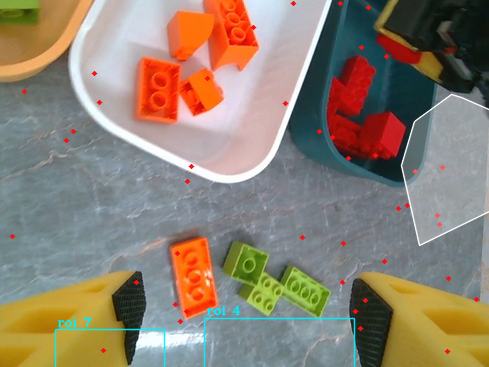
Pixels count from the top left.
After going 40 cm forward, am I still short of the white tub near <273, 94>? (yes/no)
No
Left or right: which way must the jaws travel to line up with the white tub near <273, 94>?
For the white tub near <273, 94>, it's right.
